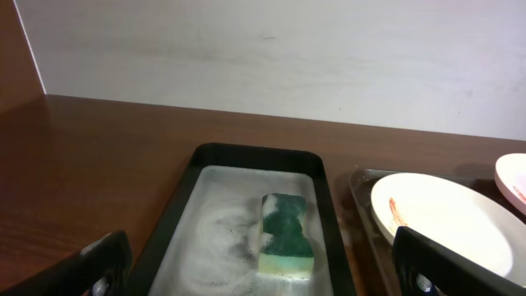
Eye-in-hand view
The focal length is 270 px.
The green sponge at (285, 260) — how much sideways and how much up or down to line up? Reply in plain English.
To center the green sponge on the tool axis, the gripper moves 2.2 centimeters right and 13.6 centimeters down.
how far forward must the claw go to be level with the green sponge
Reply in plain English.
The along-axis distance from the fingertips to the green sponge works out to 11.1 centimeters.
